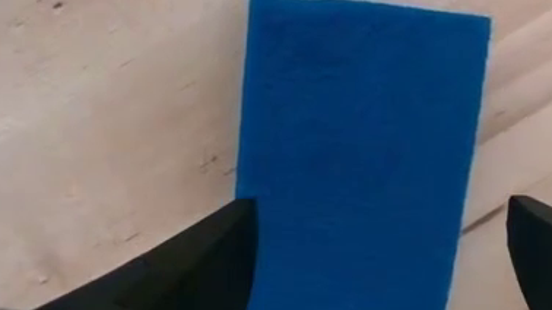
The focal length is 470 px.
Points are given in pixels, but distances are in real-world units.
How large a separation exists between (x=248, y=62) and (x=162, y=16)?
2.7 centimetres

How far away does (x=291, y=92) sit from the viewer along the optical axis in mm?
120

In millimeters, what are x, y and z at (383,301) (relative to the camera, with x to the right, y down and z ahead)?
(32, 43, 137)

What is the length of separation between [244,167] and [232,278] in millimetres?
40

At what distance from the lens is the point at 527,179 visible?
13.9cm

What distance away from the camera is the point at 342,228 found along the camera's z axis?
0.427 feet

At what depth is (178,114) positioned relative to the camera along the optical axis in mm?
133

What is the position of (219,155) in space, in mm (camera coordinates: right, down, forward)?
(-15, 0, 136)

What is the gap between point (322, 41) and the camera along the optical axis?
0.384 ft

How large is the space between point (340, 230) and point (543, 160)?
0.07 m

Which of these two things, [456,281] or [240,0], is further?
[456,281]

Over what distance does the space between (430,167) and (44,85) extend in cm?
10.5

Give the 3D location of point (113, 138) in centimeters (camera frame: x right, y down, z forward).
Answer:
(-4.3, -0.5, 13.4)

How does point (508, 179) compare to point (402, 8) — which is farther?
point (508, 179)

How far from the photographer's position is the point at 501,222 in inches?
5.62

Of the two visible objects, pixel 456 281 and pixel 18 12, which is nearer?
pixel 18 12

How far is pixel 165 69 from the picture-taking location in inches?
5.12

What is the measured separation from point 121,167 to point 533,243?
10.5 centimetres

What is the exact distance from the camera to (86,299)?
0.218 feet

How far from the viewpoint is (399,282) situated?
13.6 cm

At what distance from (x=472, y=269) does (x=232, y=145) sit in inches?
3.37
